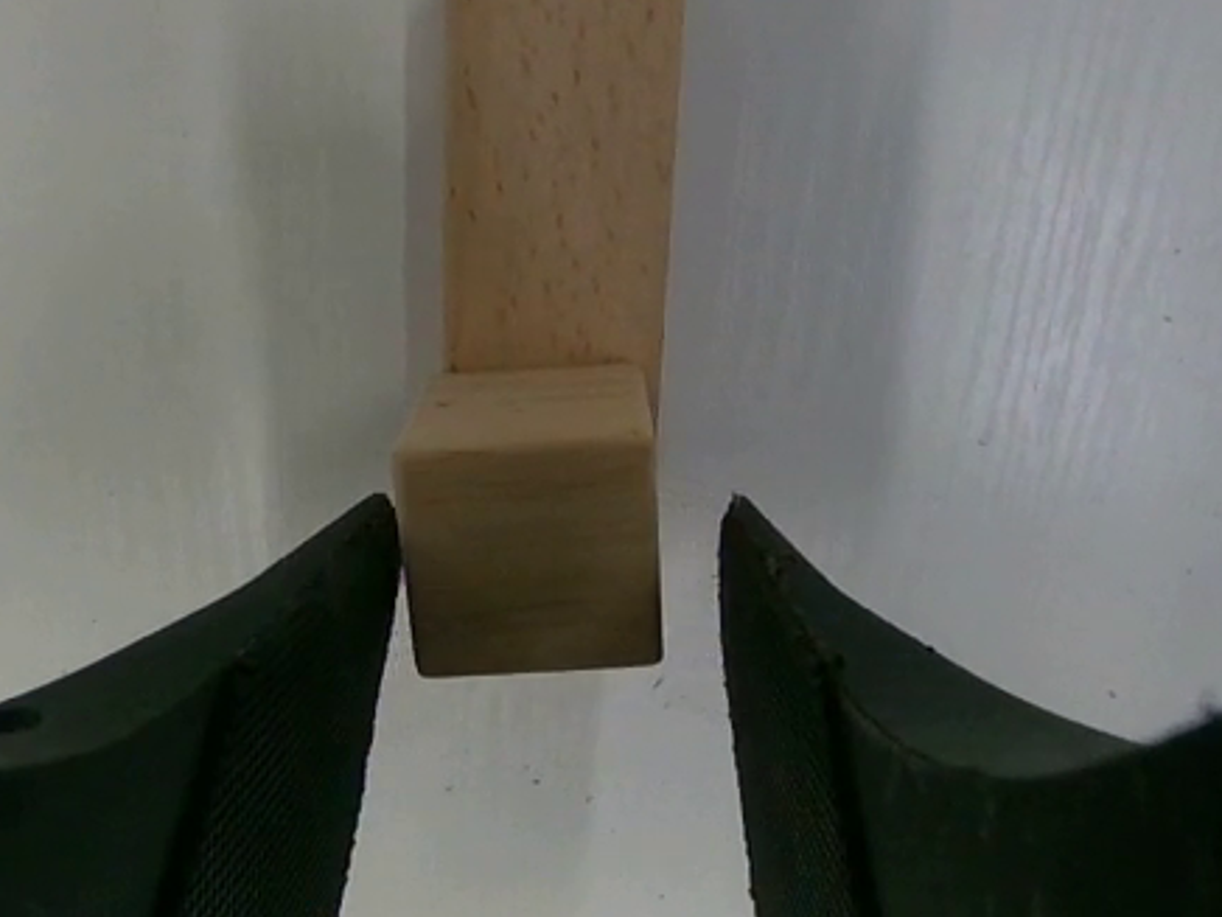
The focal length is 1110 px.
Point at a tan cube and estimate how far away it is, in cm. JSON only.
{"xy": [519, 466], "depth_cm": 12.3}
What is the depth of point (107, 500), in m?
0.170
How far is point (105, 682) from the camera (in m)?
0.087
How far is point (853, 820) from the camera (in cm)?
7.0
